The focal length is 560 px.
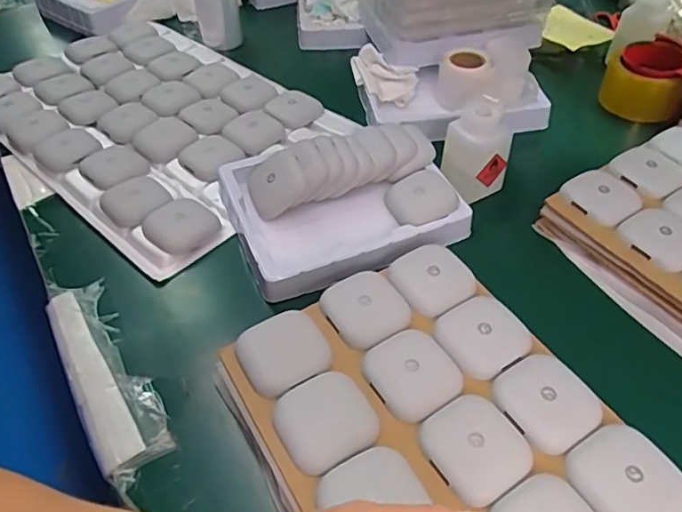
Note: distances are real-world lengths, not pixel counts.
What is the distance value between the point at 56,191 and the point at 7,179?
0.077 meters

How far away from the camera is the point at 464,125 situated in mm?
564

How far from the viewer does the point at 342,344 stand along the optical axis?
0.439 metres

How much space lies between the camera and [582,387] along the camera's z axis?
15.99 inches

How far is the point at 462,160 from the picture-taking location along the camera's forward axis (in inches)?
22.63

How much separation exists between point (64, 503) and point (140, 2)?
2.737 feet

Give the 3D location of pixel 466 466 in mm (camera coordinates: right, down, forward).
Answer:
(83, 139, 374)

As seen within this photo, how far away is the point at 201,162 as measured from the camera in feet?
2.120

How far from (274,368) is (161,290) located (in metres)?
0.180

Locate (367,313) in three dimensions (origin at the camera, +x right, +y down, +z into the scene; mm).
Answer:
(22, 47, 455)

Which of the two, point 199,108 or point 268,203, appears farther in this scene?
point 199,108

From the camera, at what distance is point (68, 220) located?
615 millimetres

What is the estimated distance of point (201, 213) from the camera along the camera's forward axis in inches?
23.13

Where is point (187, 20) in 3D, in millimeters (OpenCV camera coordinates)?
(-259, -398, 933)

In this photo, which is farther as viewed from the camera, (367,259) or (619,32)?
(619,32)

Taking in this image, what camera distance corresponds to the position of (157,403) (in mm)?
455

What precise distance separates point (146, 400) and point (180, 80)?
1.563 feet

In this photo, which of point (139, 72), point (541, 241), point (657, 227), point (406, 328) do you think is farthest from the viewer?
point (139, 72)

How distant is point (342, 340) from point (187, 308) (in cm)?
17.0

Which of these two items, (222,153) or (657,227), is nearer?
(657,227)

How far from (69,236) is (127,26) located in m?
0.425

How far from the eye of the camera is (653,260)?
0.498 m

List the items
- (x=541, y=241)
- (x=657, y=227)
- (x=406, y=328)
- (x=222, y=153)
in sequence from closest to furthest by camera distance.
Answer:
1. (x=406, y=328)
2. (x=657, y=227)
3. (x=541, y=241)
4. (x=222, y=153)
